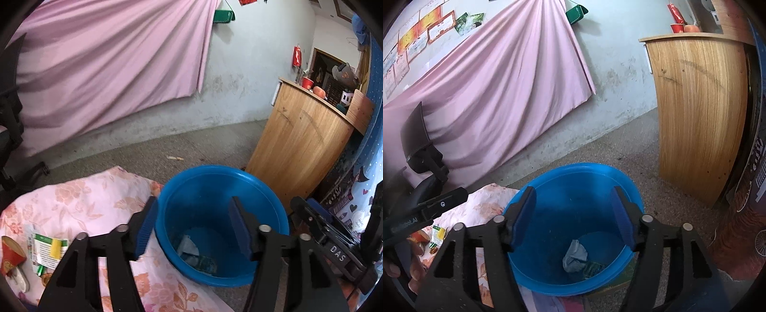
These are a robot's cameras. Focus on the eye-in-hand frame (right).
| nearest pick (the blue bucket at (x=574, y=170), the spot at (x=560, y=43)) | The blue bucket at (x=574, y=170) |
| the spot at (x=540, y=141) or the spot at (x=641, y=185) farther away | The spot at (x=540, y=141) |
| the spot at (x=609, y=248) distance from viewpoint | 13.7 inches |
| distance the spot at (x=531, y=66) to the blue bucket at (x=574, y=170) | 33.2 inches |
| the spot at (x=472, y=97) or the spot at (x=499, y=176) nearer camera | The spot at (x=472, y=97) |
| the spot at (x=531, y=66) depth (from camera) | 33.0 inches |
